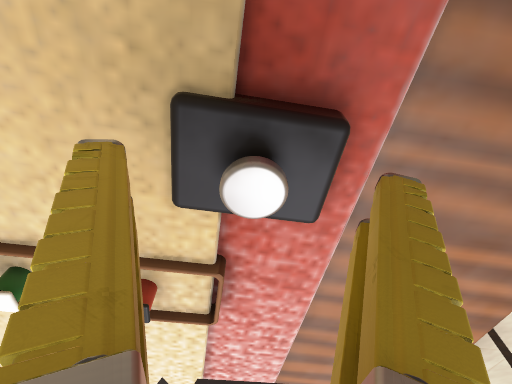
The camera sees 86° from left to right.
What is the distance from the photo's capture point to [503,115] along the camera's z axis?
0.736 feet

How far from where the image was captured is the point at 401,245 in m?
0.092

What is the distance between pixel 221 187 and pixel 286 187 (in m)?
0.040

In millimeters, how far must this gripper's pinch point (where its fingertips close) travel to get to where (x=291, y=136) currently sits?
56

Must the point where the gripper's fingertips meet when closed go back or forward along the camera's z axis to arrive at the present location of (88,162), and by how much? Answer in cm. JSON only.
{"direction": "back", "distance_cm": 3.9}

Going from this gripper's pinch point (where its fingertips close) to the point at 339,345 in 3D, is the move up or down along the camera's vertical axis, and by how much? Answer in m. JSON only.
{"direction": "down", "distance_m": 0.055}

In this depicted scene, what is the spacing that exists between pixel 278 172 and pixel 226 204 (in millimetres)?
40

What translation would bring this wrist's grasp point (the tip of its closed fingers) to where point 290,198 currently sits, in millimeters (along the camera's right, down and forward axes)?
(28, 5, 63)

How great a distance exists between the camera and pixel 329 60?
0.585ft

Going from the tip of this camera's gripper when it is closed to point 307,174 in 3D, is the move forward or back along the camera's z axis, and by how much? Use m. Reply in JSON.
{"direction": "forward", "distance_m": 0.051}

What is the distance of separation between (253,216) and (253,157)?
0.040 metres

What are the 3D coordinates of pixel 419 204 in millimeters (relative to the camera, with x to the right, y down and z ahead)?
(68, 5, 114)

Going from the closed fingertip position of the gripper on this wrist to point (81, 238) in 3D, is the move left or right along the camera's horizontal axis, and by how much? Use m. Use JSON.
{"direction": "left", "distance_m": 0.046}

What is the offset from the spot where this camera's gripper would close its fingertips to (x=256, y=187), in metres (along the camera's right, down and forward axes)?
(0.002, -0.003, 0.023)

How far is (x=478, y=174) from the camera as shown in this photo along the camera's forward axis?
0.256 meters

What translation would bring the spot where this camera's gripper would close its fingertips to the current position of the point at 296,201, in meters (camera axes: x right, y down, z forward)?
(0.033, 0.007, 0.064)

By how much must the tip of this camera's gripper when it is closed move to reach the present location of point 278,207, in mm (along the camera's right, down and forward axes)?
(17, 10, 32)

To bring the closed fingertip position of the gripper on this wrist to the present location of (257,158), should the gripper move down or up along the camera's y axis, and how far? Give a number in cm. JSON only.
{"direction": "up", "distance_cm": 2.0}

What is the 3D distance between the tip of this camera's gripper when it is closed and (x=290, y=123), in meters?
0.058

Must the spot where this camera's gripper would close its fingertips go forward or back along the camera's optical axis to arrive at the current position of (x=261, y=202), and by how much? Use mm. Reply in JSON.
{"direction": "forward", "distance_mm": 30}
